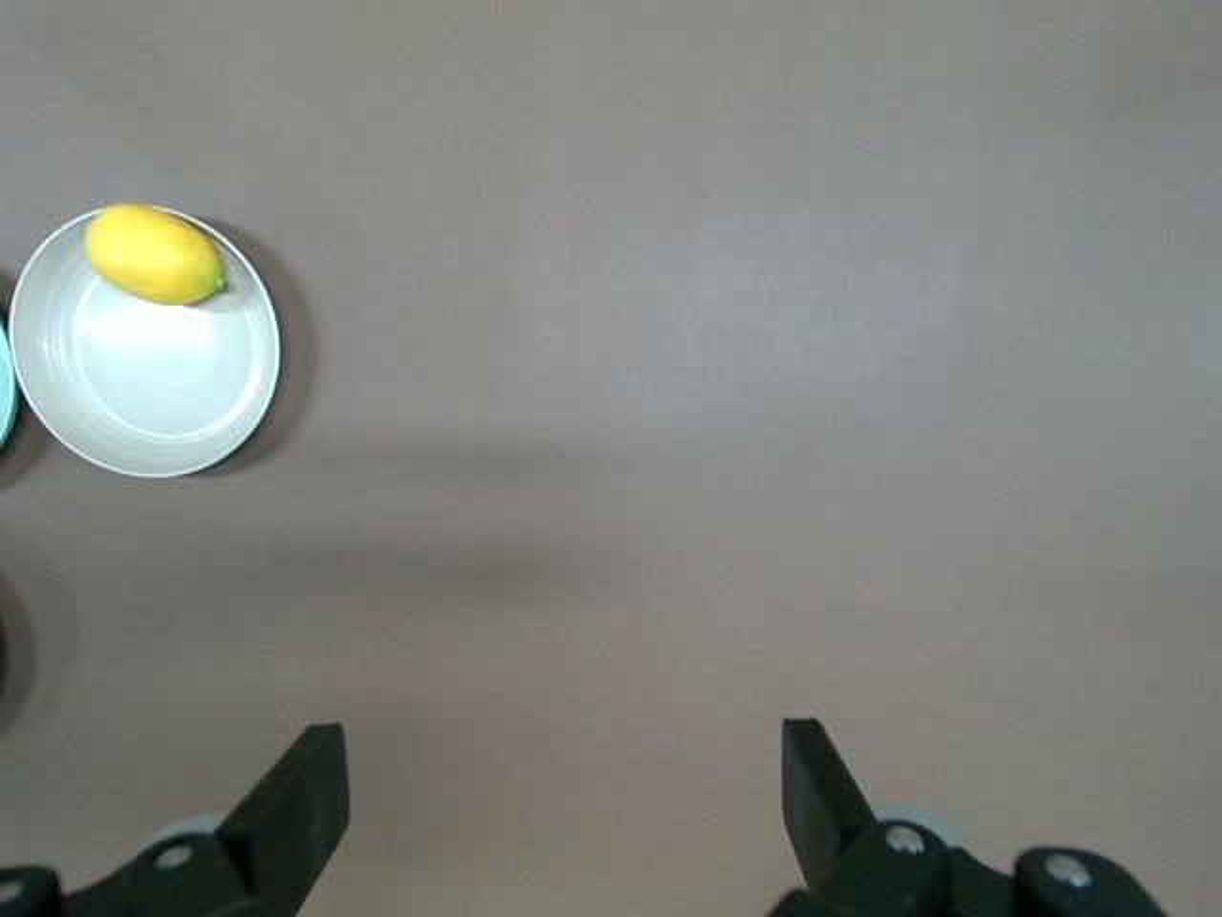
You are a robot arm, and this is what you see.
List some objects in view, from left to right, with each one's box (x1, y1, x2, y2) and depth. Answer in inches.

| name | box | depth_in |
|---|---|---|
| teal plate | [0, 321, 19, 447] | 21.7 |
| white plate | [10, 212, 281, 478] | 22.0 |
| yellow lemon | [84, 203, 225, 304] | 19.3 |

